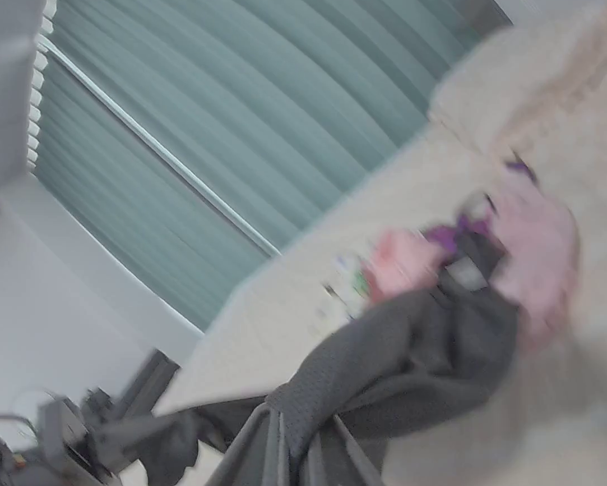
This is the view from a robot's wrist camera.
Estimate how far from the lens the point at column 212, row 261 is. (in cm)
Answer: I'd estimate 234.1 cm.
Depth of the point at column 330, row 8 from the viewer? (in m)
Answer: Its depth is about 1.161 m.
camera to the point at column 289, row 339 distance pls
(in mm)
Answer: That's 704 mm.
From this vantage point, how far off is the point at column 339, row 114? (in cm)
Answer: Around 144.5 cm.
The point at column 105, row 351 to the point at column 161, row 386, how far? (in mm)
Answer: I'd say 665 mm.
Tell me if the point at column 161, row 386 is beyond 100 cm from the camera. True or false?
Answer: True.
